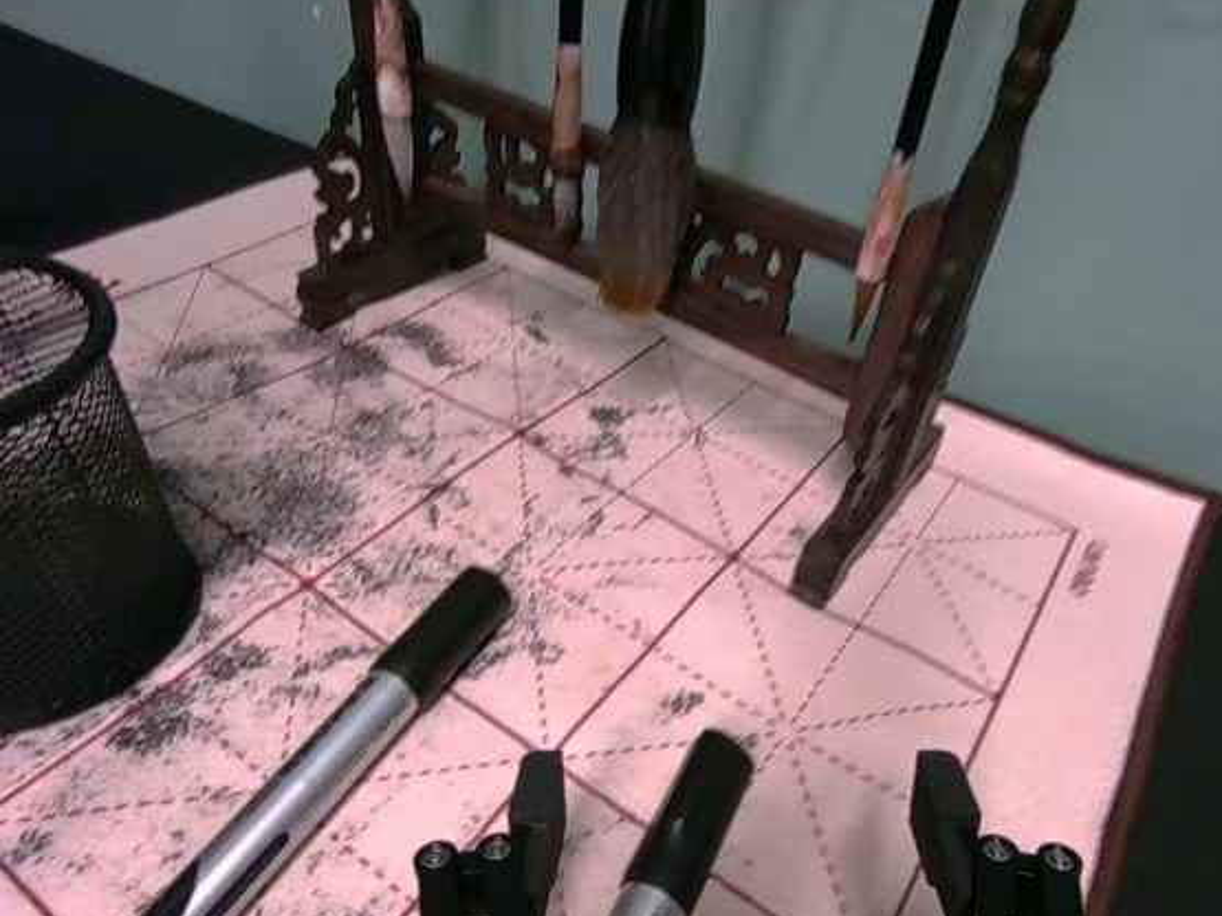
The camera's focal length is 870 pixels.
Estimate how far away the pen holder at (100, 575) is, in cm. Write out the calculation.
Physical span ~ 11.2 cm
Edge pixels: (100, 287), (100, 701)
Span in pixels = 701 - 287 = 414 px
Distance = focal length * physical span / span in pixels = 870 * 11.2 / 414 = 23.5 cm
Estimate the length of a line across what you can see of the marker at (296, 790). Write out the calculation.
Physical span ~ 1.6 cm
Edge pixels: (277, 772), (325, 817)
Span in pixels = sqrt((325 - 277)**2 + (817 - 772)**2) = 66 px
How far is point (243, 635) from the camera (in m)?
0.26
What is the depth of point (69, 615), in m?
0.22
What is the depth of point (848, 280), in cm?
41.4
